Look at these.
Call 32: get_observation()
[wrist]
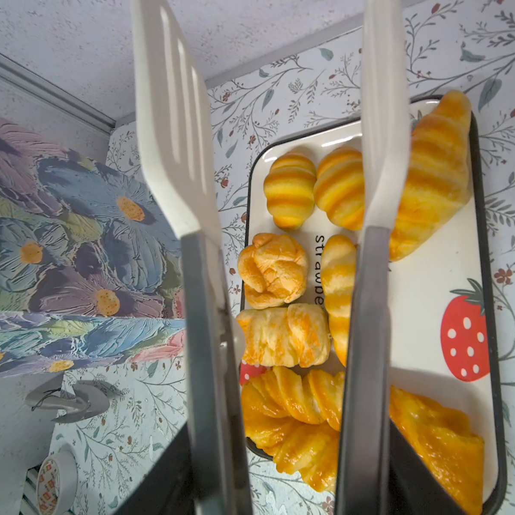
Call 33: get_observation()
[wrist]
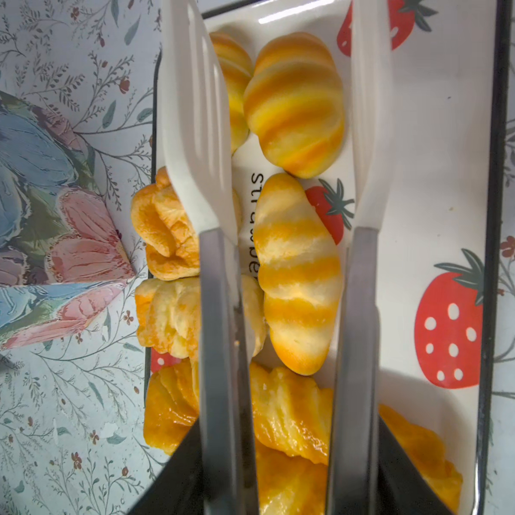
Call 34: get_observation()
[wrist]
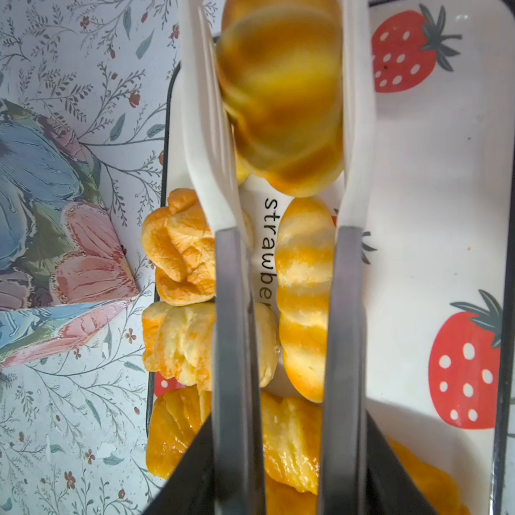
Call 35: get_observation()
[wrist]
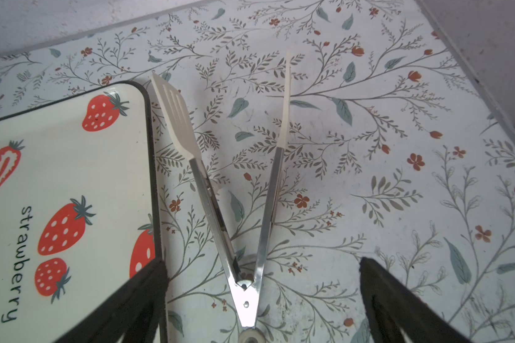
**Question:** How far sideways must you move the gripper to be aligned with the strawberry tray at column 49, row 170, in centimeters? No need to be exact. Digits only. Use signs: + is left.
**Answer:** +26

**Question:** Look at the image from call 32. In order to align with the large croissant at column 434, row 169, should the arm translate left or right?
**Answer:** right

